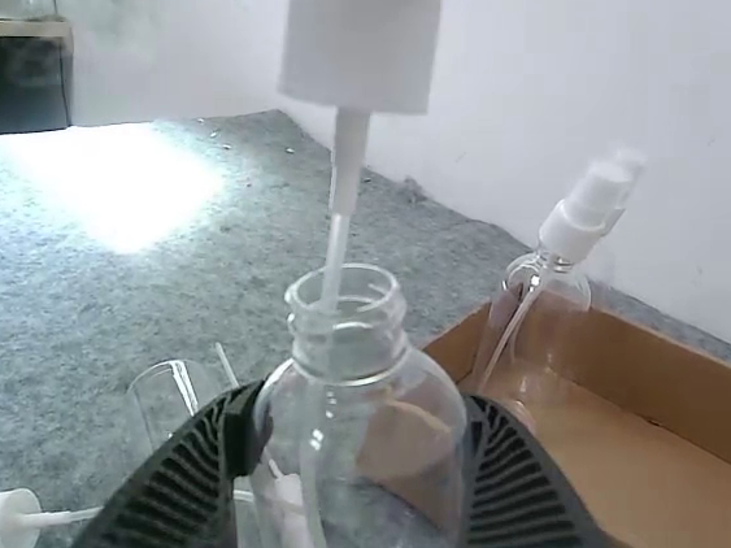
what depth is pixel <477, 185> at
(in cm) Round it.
approx. 60 centimetres
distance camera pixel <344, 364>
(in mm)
approx. 107 millimetres
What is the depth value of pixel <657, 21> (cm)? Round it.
approx. 45 centimetres
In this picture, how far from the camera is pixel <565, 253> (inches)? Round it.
approx. 10 inches
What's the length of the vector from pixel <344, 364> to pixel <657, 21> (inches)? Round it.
approx. 18 inches
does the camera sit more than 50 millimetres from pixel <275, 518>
yep
